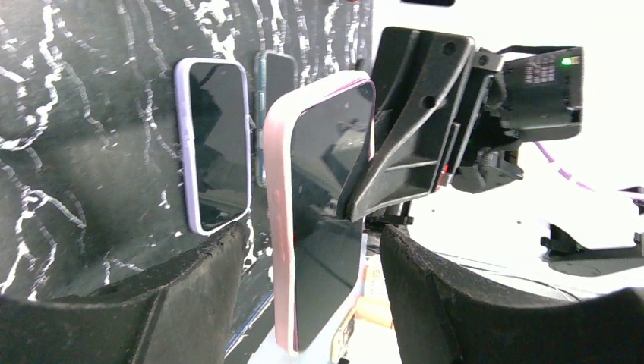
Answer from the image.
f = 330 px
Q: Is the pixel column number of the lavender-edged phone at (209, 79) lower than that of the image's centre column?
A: yes
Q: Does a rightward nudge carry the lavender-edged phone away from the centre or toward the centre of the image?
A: toward the centre
